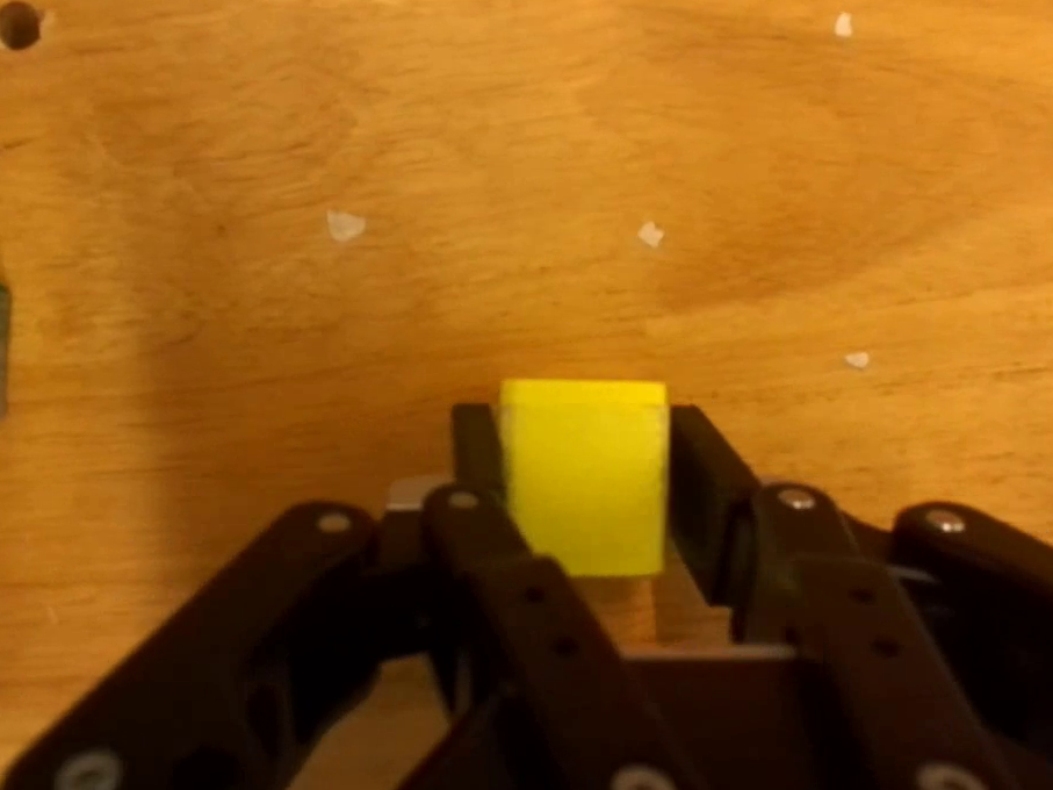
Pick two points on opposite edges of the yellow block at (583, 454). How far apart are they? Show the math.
Real size ≈ 3.6 cm
Edges: (583, 380), (583, 576)
Size in pixels = 576 − 380 = 196 px
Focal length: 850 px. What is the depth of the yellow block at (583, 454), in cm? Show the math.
Distance from the camera = focal length × real size ÷ size in pixels = 850 × 3.6 ÷ 196 = 15.6 cm
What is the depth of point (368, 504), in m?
0.184
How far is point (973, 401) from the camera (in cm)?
18.6
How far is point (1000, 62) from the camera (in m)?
0.187
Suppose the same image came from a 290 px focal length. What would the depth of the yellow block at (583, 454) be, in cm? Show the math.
Distance from the camera = focal length × real size ÷ size in pixels = 290 × 3.6 ÷ 196 = 5.3 cm
